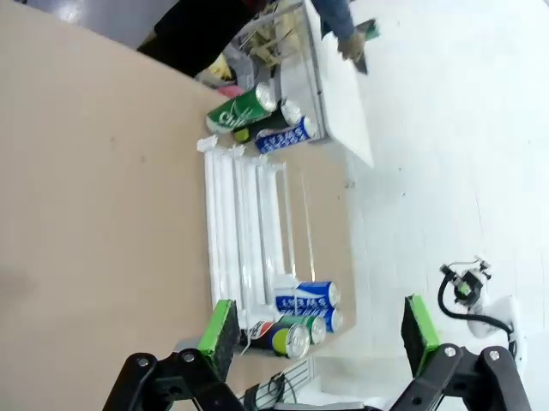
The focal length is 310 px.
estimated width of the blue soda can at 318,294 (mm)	51
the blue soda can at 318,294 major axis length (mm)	133
